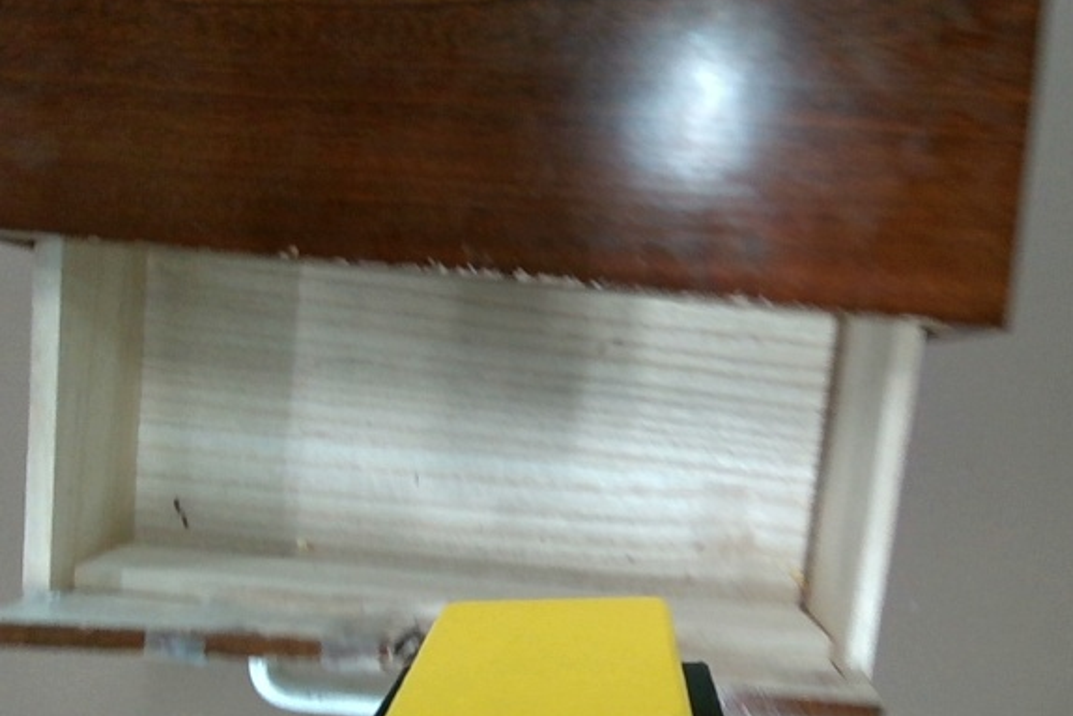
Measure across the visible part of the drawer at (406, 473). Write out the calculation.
Real span ≈ 32.4 cm
Endpoints: (30, 437), (892, 520)
Span in pixels = √((892 − 30)² + (520 − 437)²) = 866 px
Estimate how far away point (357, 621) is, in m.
0.266
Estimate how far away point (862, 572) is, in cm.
27.8
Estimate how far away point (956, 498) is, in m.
0.449
